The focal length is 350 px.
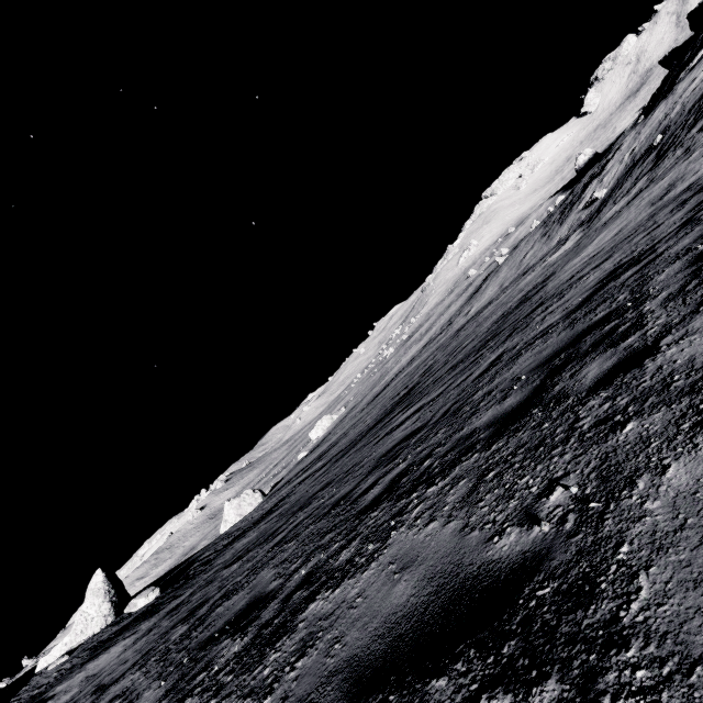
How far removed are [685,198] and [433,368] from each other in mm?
11595

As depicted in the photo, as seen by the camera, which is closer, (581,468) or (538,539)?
(538,539)

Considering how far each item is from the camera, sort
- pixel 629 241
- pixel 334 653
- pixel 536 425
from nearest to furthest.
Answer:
pixel 334 653 → pixel 536 425 → pixel 629 241

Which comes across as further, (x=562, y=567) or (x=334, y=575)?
(x=334, y=575)

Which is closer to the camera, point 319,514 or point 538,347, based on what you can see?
point 538,347

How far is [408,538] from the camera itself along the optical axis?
116 inches

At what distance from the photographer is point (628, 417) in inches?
84.4

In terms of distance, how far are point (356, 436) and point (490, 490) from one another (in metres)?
16.4

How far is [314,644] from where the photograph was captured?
2566 mm

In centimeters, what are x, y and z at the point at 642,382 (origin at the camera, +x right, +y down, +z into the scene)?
(199, 21, 241)

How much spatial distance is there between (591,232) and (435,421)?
17043 mm

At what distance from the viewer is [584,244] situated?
15766mm

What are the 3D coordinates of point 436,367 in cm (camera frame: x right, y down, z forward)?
(431, 81, 1778)

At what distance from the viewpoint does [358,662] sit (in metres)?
2.01

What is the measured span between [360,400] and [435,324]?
63.0 feet

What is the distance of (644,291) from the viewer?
4332 millimetres

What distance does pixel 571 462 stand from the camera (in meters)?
2.16

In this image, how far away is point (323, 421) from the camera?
226 feet

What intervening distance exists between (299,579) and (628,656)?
3874mm

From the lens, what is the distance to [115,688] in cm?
631

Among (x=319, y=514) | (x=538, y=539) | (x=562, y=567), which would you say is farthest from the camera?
(x=319, y=514)

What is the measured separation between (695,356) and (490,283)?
42.2 metres

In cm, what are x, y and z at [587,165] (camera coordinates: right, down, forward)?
(4638, -3665, 6919)
